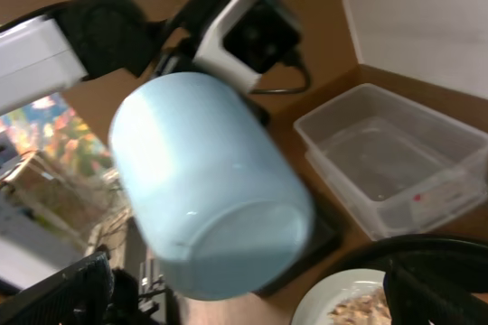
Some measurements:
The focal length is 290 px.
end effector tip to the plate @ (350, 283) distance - 38.6 cm
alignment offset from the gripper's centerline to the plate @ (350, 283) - 15.1 cm right and 26.3 cm down
